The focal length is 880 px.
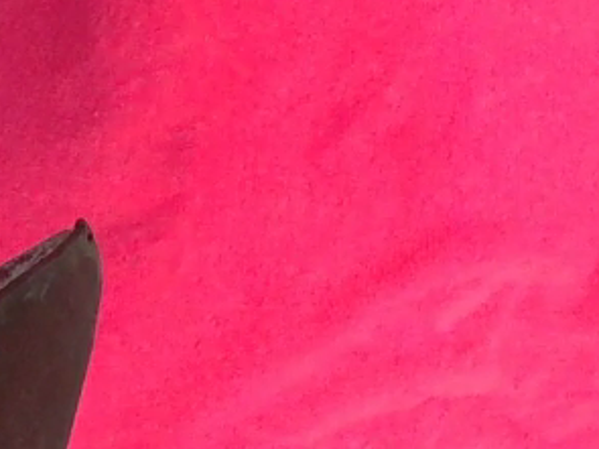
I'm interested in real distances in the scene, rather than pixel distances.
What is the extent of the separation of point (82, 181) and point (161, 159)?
18mm

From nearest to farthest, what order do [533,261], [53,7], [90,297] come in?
[90,297] < [53,7] < [533,261]

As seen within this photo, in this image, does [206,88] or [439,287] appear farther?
[439,287]

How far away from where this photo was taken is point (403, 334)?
238mm

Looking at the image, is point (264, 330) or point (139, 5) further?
point (264, 330)

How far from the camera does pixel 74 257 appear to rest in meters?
0.14

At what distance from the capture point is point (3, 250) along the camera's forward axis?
0.18 m

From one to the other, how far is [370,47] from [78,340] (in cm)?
10.7

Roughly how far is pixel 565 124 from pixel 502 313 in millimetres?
58

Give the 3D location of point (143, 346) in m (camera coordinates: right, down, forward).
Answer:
(-0.035, 0.027, 0.204)

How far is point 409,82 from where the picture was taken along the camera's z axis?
0.22 metres

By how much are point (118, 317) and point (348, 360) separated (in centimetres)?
6.3

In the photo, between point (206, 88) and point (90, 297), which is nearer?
point (90, 297)

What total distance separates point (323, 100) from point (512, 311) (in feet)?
0.30

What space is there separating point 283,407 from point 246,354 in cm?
1.9

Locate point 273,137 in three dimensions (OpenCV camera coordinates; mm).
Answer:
(-6, -21, 206)

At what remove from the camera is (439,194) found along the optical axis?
234 mm

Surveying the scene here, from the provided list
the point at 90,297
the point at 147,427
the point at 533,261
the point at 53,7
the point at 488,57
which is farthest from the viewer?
the point at 533,261

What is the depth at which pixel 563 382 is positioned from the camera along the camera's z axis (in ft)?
0.90

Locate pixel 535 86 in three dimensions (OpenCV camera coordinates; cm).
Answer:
(6.6, -3.9, 24.1)

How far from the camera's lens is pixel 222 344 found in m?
0.21

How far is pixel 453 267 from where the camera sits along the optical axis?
24.2cm

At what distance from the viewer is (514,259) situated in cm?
25.2
